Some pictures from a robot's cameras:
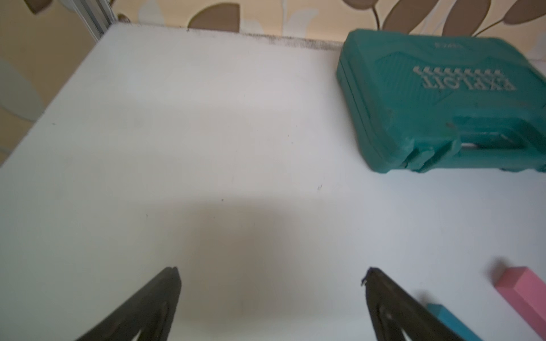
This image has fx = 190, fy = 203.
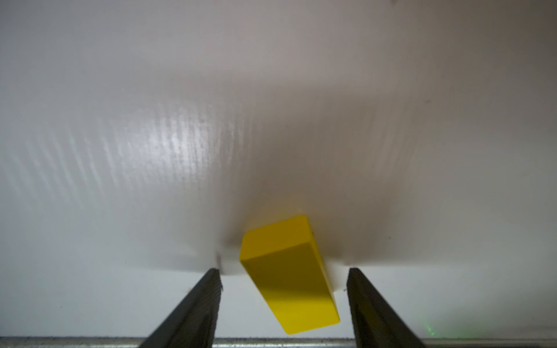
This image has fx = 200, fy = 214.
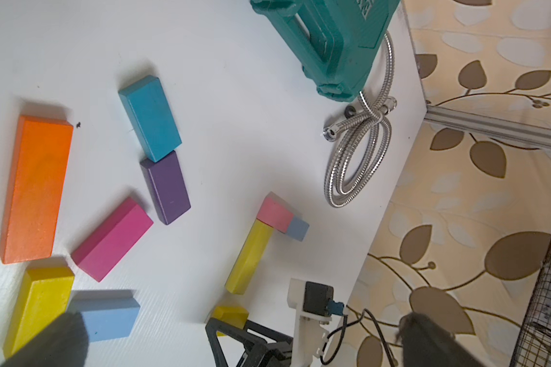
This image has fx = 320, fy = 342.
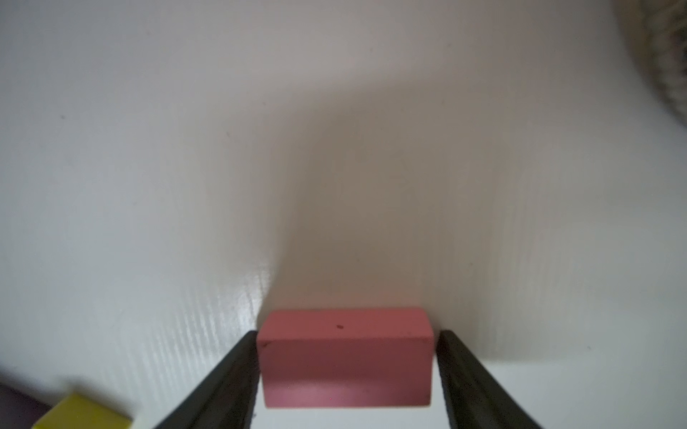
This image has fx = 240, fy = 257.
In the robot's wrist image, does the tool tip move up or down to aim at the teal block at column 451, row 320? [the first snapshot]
Camera frame says down.

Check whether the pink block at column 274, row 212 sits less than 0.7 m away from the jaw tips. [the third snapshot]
Yep.

